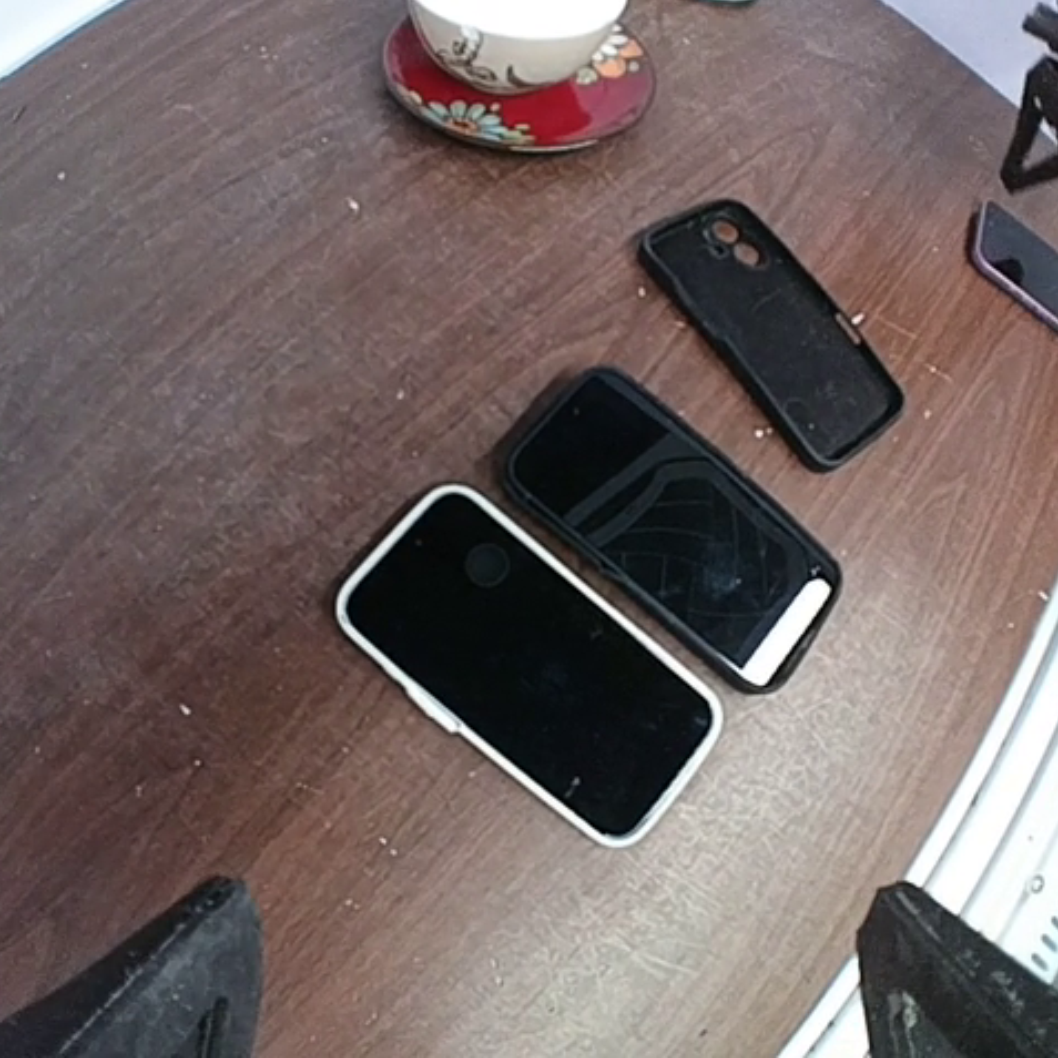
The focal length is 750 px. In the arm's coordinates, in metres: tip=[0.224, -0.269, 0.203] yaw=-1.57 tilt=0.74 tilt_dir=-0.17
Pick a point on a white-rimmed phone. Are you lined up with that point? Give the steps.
White-rimmed phone: at (497, 642)
Where the gripper would land if lowered vertically: (483, 832)
Error right in the image ≈ 0.004 m
Error up in the image ≈ 0.074 m
Image right, in the arm's axes = (cos(yaw), sin(yaw)) = (cos(-1.57), sin(-1.57)) = (0.001, -1.000)
Image up, in the arm's axes = (-sin(yaw), cos(yaw)) = (1.000, 0.001)
Move = error right · image right + error up · image up = 0.004 · (0.001, -1.000) + 0.074 · (1.000, 0.001) = (0.074, -0.004) m
Goal = tip + move = (0.224, -0.269) + (0.074, -0.004) = (0.298, -0.273) m
Length of the move = √(0.074² + (-0.004)²) = 0.074 m
Lined up (within 0.02 m)? 0.074 ≥ 0.02, so no
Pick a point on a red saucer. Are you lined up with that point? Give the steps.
Red saucer: at (566, 116)
Where the gripper would land if lowered vertically: (483, 832)
Error right in the image ≈ 0.029 m
Error up in the image ≈ 0.364 m
Image right, in the arm's axes = (cos(yaw), sin(yaw)) = (cos(-1.57), sin(-1.57)) = (0.001, -1.000)
Image up, in the arm's axes = (-sin(yaw), cos(yaw)) = (1.000, 0.001)
Move = error right · image right + error up · image up = 0.029 · (0.001, -1.000) + 0.364 · (1.000, 0.001) = (0.364, -0.029) m
Goal = tip + move = (0.224, -0.269) + (0.364, -0.029) = (0.588, -0.298) m
Length of the move = √(0.364² + (-0.029)²) = 0.365 m
Lined up (within 0.02 m)? 0.365 ≥ 0.02, so no
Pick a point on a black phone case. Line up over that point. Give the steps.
Black phone case: at (788, 342)
Where the gripper would land if lowered vertically: (483, 832)
Error right in the image ≈ 0.145 m
Error up in the image ≈ 0.230 m
Image right, in the arm's axes = (cos(yaw), sin(yaw)) = (cos(-1.57), sin(-1.57)) = (0.001, -1.000)
Image up, in the arm's axes = (-sin(yaw), cos(yaw)) = (1.000, 0.001)
Move = error right · image right + error up · image up = 0.145 · (0.001, -1.000) + 0.230 · (1.000, 0.001) = (0.230, -0.145) m
Goal = tip + move = (0.224, -0.269) + (0.230, -0.145) = (0.454, -0.414) m
Length of the move = √(0.230² + (-0.145)²) = 0.272 m
Lined up before moving (within 0.02 m)? 0.272 ≥ 0.02, so no
